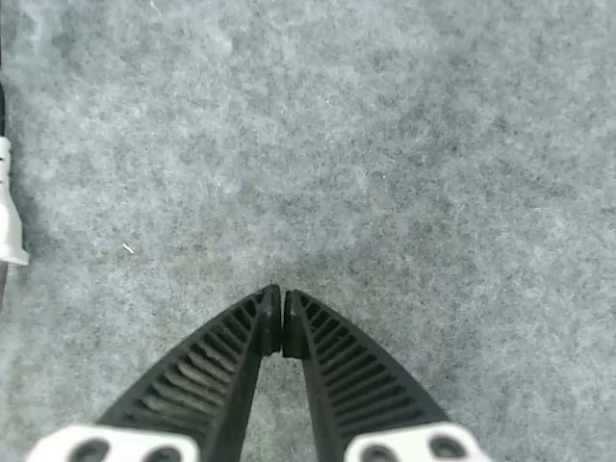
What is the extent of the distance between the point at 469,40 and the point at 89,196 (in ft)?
0.454

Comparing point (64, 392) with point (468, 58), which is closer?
point (64, 392)

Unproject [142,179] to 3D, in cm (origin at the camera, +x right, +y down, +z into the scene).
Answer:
(-5.6, -1.7, 13.9)

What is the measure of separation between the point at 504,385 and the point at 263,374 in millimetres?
79

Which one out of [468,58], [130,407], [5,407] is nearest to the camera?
[130,407]

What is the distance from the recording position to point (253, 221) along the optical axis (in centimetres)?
14.1

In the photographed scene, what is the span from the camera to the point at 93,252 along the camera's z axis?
0.135 metres

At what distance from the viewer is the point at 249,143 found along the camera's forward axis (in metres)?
0.143

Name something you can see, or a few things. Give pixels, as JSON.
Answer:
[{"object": "lone plug", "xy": [8, 206]}]

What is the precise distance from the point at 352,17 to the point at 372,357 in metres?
0.115

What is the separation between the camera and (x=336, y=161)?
145 mm

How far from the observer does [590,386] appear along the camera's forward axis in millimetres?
146

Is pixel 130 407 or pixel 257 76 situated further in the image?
pixel 257 76

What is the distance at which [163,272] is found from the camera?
0.137 meters

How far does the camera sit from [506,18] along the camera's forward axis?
15.6 cm

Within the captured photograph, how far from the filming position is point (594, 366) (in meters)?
0.147

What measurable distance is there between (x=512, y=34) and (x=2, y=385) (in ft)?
0.667

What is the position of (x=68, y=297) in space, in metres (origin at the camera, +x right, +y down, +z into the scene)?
(-0.076, 0.020, 0.133)
